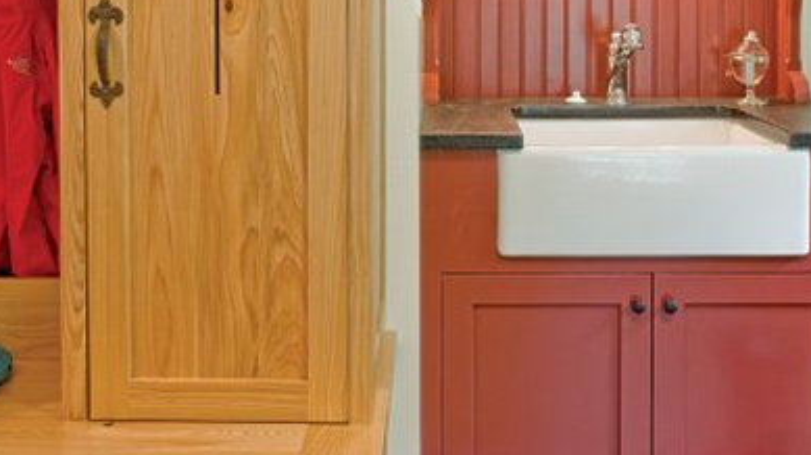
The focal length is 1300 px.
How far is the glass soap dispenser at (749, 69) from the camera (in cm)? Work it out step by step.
Opposite edges: (748, 30), (748, 107)
True size ≈ 20.0 cm
Size in the image = 107 − 30 = 77 px
Depth = focal length × true size ÷ size in the image = 1300 × 20.0 ÷ 77 = 337.7 cm
